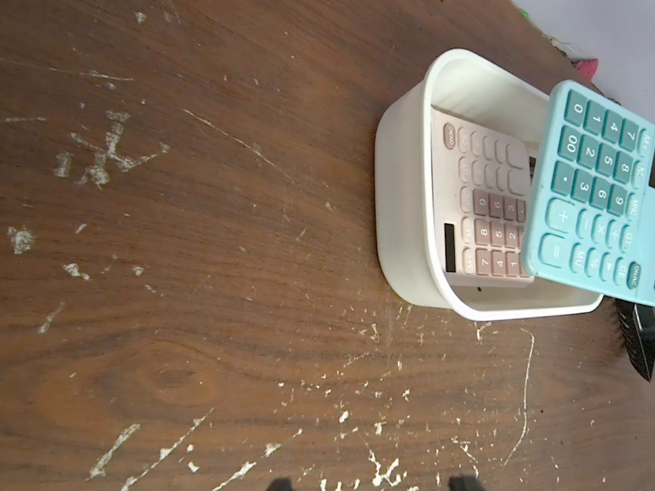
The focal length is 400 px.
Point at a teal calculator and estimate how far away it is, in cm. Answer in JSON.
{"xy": [623, 175], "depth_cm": 26.6}
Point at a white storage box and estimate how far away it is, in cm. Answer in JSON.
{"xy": [468, 87], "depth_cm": 28.9}
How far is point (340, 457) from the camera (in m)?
0.254
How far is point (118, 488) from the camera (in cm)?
18.2
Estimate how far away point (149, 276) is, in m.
0.196
